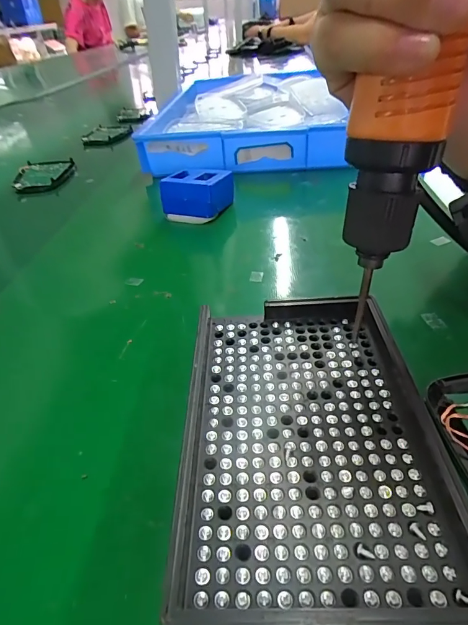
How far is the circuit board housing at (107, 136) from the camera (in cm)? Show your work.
Edges: (81, 138), (132, 133)
Actual size ≈ 8.4 cm
Size in pixels = √((132 - 81)² + (138 - 133)²) = 51 px
Focal length ≈ 380 px
Depth = focal length · actual size / size in pixels = 380 · 8.4 / 51 = 62.6 cm
